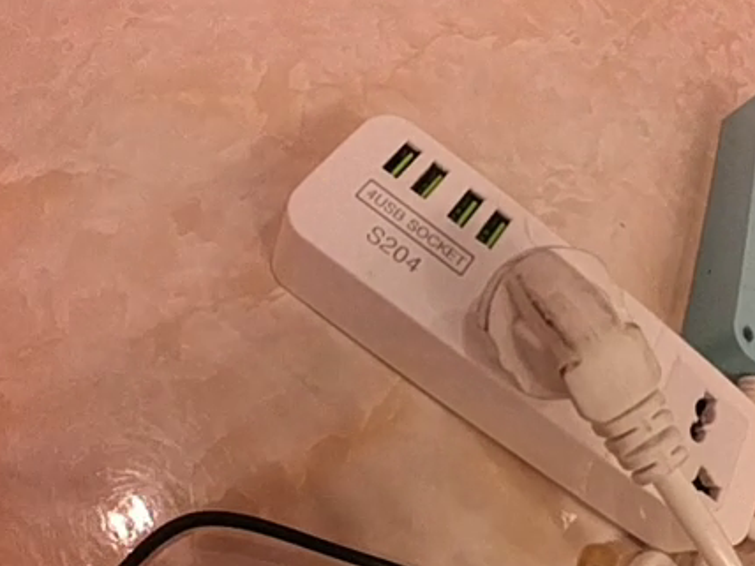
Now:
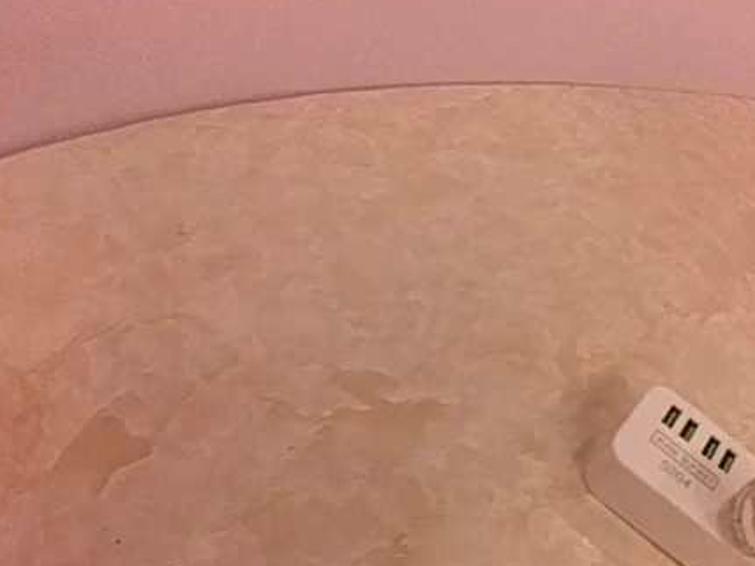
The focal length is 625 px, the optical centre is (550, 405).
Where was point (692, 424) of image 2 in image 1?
[437, 171]
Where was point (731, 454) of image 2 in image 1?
[502, 218]
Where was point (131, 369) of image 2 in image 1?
out of view
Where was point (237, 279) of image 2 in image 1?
out of view
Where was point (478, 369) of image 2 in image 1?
[133, 118]
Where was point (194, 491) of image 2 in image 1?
out of view
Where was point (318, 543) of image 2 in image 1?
out of view
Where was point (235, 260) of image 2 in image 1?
out of view
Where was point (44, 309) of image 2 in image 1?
out of view
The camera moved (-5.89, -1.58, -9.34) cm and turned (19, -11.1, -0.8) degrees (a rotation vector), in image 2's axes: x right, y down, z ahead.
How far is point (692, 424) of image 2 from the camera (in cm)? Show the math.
In image 1: (437, 171)
Lens distortion: too large to triangulate
Estimated depth: about 26.8 cm
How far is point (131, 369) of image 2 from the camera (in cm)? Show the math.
In image 1: out of view, so can't triangulate
Estimated depth: about 21.3 cm
